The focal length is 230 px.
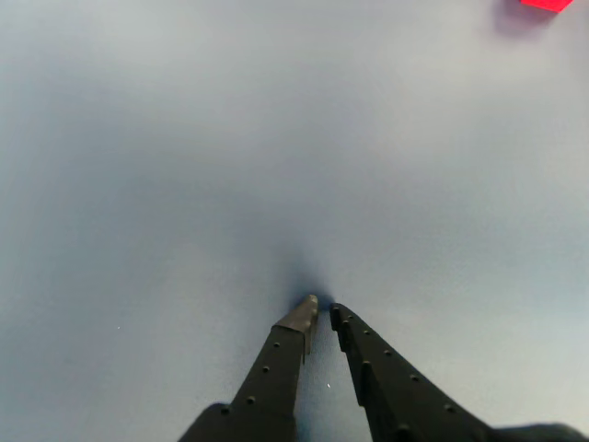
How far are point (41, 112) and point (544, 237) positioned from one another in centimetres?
24.9

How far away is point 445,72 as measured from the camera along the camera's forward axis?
0.343ft

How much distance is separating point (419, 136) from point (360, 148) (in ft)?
0.093

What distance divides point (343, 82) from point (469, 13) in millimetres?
68

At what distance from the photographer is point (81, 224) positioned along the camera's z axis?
10.5cm

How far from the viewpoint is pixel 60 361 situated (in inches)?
4.38

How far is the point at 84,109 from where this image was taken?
10.1 cm

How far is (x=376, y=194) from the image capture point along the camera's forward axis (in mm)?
108

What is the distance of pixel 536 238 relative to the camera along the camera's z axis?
4.43 inches

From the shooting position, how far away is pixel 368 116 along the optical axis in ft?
0.343

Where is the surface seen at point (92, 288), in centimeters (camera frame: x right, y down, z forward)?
(-9.4, 3.3, 10.8)

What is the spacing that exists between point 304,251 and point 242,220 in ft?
0.108

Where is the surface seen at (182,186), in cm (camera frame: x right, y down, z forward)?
(-4.9, -1.6, 10.5)

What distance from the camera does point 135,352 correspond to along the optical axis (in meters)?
0.112

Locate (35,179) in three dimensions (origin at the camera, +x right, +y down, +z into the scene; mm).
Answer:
(-117, -19, 103)

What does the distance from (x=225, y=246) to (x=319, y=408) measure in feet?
0.323

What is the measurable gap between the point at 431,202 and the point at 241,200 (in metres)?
0.091

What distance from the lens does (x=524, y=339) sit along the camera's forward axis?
0.385 feet
